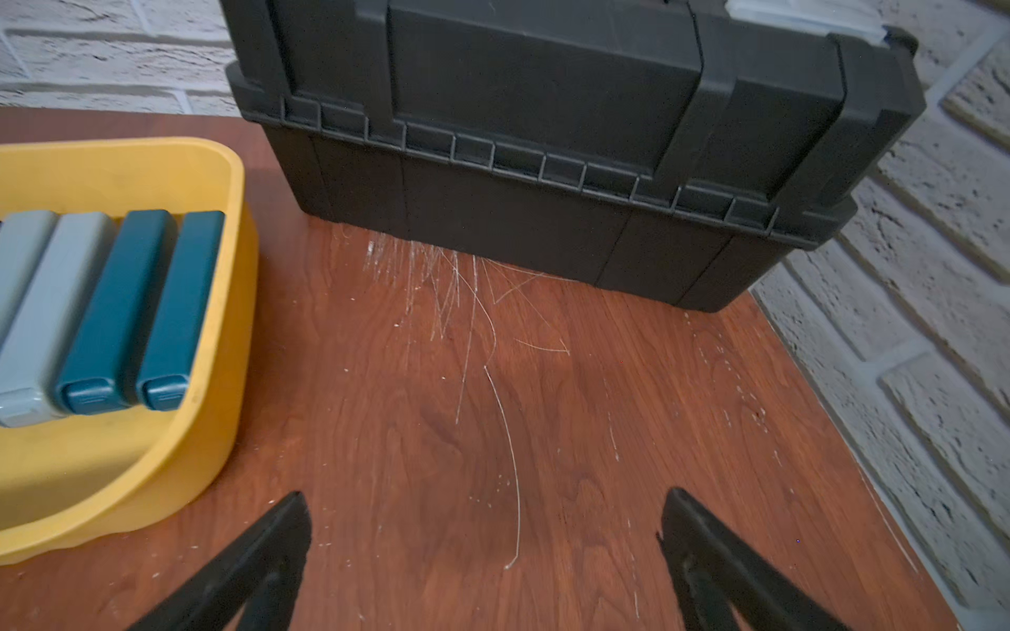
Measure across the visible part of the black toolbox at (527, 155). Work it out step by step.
True span ≈ 38.2 cm
Edge pixels: (276, 155), (879, 155)
Span in pixels = 879 - 276 = 603 px
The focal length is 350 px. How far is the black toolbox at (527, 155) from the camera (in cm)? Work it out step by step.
Depth = focal length × true span / span in pixels = 350 × 38.2 / 603 = 22.2 cm
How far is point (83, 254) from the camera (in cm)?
23.8
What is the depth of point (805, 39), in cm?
18.3
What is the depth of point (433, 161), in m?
0.24
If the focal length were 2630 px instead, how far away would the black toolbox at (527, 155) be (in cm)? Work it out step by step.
Depth = focal length × true span / span in pixels = 2630 × 38.2 / 603 = 166.6 cm
